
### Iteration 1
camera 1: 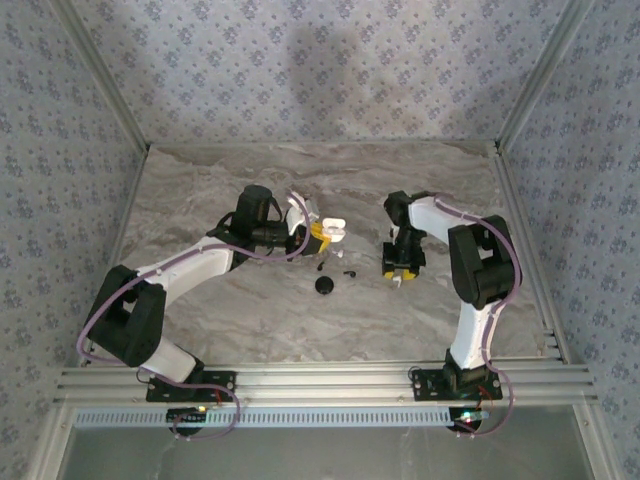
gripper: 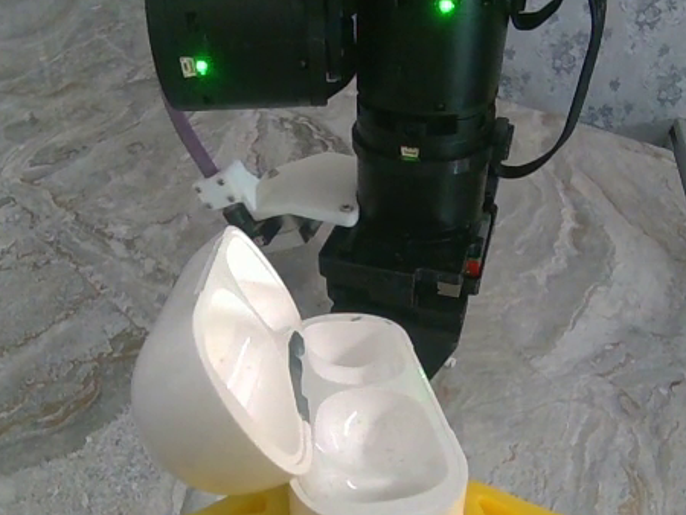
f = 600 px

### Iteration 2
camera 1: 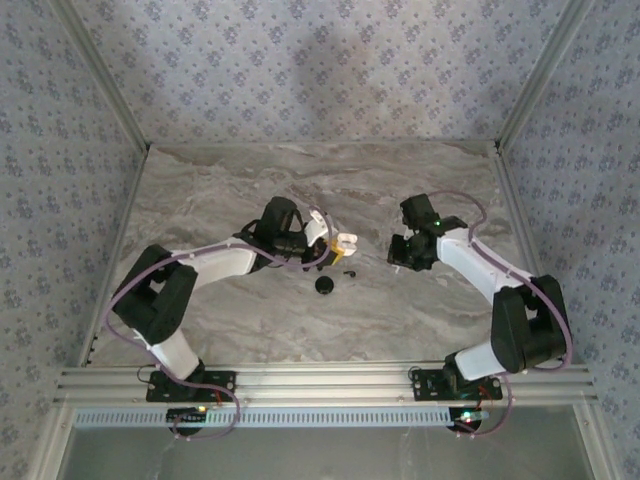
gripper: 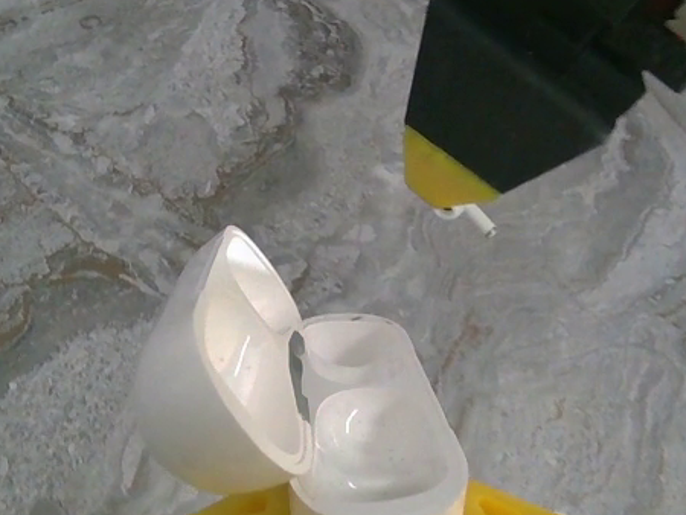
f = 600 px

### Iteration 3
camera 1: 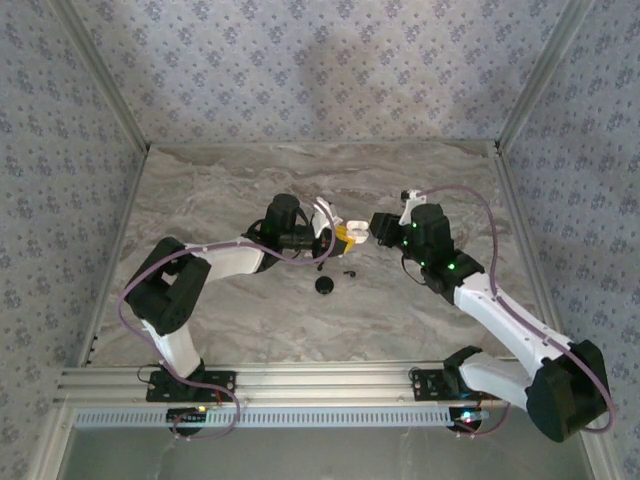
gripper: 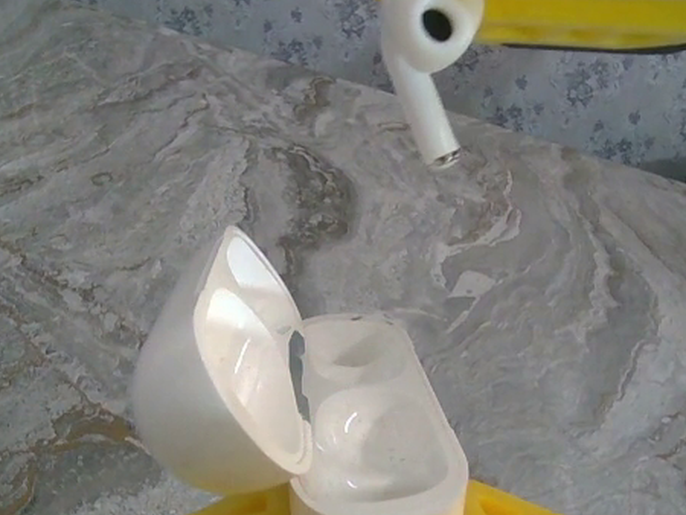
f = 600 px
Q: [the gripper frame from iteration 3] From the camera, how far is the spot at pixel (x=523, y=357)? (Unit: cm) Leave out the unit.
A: 32.5
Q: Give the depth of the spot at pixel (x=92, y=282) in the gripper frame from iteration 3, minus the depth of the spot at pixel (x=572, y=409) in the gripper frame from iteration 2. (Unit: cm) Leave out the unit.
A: 5.9
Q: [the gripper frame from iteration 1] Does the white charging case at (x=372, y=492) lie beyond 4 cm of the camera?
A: Yes
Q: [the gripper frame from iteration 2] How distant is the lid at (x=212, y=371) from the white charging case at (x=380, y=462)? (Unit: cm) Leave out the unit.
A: 2.6
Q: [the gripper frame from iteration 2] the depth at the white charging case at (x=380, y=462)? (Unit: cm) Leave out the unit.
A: 7.1
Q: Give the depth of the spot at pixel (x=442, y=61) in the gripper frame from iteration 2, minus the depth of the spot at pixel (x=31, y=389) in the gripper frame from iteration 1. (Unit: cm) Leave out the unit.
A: -13.4
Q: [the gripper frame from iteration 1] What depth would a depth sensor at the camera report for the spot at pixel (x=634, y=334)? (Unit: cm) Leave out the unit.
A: 38.8
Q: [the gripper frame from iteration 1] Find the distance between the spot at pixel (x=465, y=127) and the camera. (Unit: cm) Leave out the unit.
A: 23.0
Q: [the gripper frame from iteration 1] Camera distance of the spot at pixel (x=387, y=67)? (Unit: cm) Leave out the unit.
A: 21.8
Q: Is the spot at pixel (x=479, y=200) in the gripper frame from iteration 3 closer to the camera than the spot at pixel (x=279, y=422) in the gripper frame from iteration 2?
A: No
